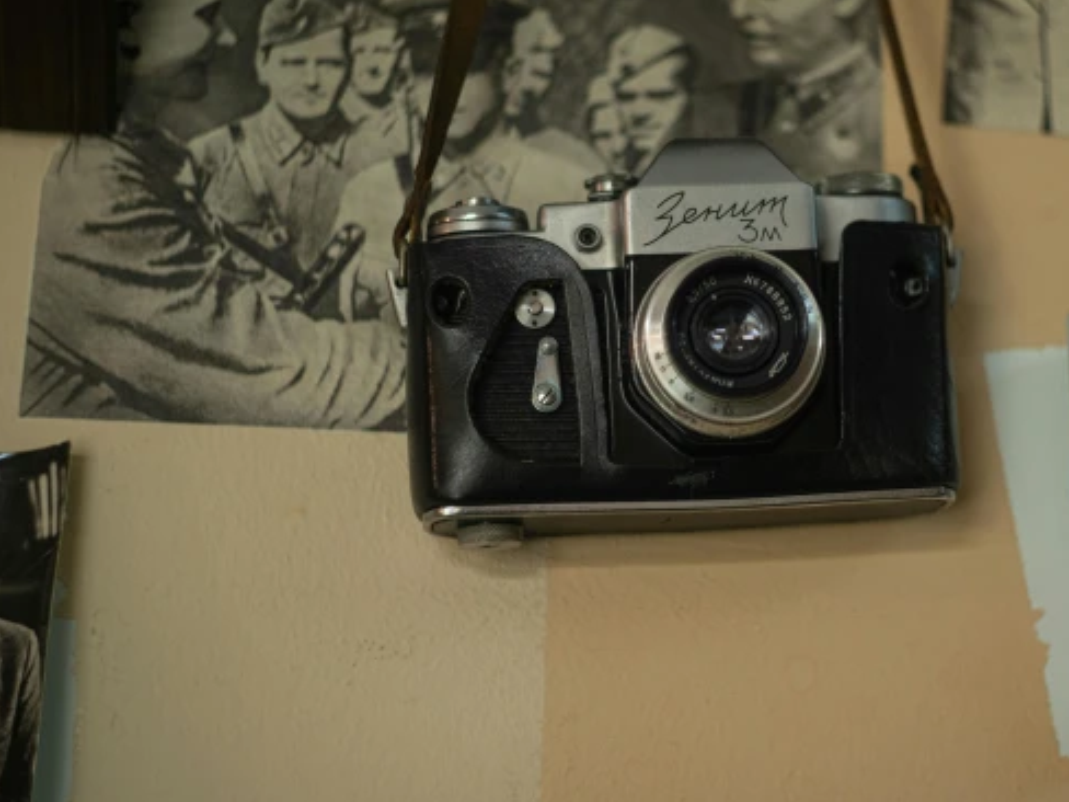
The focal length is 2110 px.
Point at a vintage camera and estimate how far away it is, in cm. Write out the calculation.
Position in the image: (680, 356)
Edge pixels: (412, 377), (943, 329)
Apparent size = √((943 - 412)² + (377 - 329)²) = 533 px
Real size ≈ 13.3 cm
Distance = focal length × real size / apparent size = 2110 × 13.3 / 533 = 52.7 cm
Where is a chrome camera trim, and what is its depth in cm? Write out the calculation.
Position in the image: (693, 513)
Edge pixels: (421, 522), (956, 500)
Apparent size = √((956 - 421)² + (522 - 500)²) = 535 px
Real size ≈ 13.6 cm
Distance = focal length × real size / apparent size = 2110 × 13.6 / 535 = 53.6 cm
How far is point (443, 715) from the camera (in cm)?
54.6
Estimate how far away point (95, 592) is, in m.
0.543
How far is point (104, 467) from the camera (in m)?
0.550
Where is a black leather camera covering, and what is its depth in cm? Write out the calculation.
Position in the image: (623, 430)
Edge pixels: (408, 386), (951, 382)
Apparent size = √((951 - 408)² + (386 - 382)²) = 543 px
Real size ≈ 13.6 cm
Distance = focal length × real size / apparent size = 2110 × 13.6 / 543 = 52.8 cm
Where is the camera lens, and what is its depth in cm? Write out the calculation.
Position in the image: (728, 342)
Edge pixels: (634, 364), (820, 321)
Apparent size = √((820 - 634)² + (364 - 321)²) = 191 px
Real size ≈ 4.7 cm
Distance = focal length × real size / apparent size = 2110 × 4.7 / 191 = 51.9 cm
